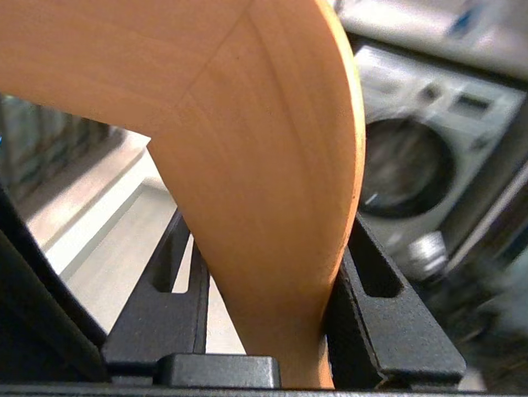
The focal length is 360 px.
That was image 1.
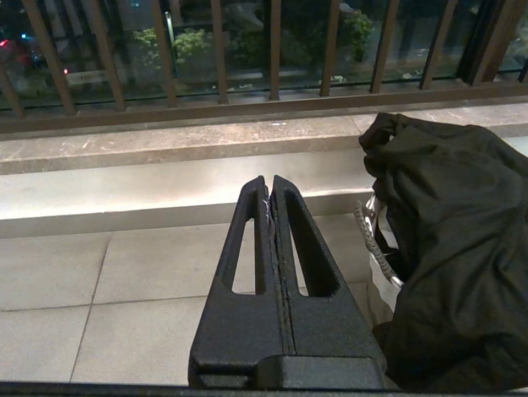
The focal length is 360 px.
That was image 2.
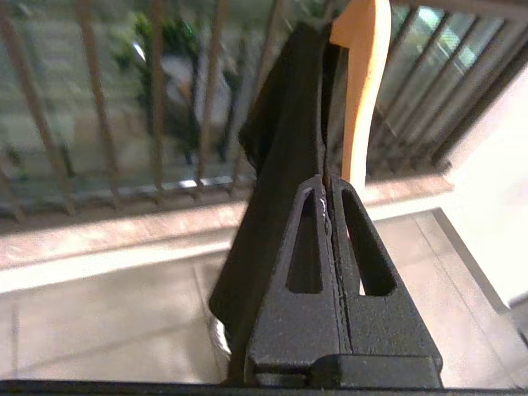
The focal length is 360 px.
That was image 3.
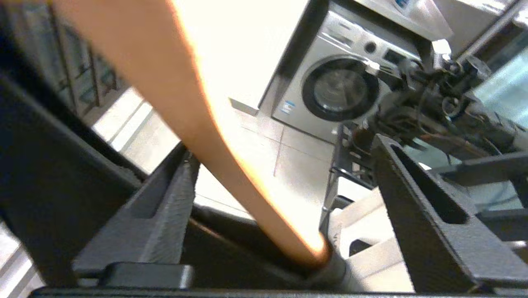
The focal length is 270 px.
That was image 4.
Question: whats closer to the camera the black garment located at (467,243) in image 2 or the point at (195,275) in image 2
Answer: the black garment located at (467,243) in image 2

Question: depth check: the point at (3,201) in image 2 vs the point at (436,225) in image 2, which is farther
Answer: the point at (3,201) in image 2

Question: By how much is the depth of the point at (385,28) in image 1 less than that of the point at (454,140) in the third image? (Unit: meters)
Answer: 0.32 m

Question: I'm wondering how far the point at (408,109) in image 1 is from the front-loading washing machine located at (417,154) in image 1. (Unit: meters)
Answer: around 0.17 m

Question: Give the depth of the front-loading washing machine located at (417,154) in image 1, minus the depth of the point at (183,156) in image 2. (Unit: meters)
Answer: 0.41 m

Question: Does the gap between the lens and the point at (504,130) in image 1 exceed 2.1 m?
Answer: no

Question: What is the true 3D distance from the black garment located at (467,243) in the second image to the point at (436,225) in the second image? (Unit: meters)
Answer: around 0.04 m

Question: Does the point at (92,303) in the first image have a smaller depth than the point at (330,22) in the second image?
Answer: no

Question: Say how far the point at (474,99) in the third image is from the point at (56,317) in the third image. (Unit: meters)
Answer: around 1.72 m

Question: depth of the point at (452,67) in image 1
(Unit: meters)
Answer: around 1.23 m

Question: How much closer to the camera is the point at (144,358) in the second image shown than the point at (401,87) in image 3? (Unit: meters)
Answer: 0.41 m

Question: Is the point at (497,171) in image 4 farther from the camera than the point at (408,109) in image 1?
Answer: no

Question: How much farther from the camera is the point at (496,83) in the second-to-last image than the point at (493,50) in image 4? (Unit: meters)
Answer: 0.23 m

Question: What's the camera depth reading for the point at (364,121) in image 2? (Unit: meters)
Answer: around 0.91 m

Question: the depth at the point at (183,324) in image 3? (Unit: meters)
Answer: around 1.34 m

